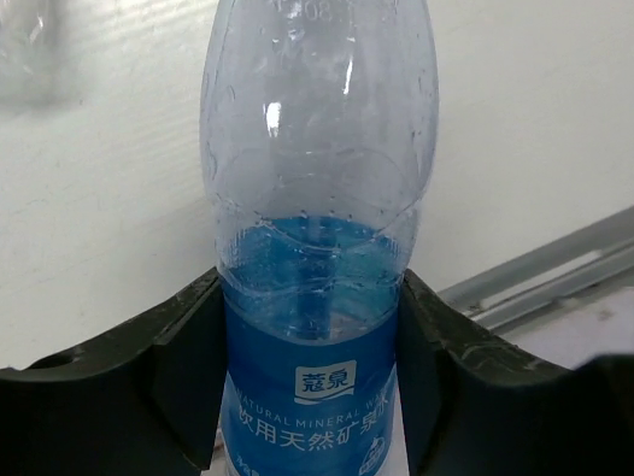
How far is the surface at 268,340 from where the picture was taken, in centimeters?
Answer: 10.9
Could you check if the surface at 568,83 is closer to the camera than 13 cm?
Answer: No
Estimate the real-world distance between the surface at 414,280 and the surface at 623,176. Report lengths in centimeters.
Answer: 17.8
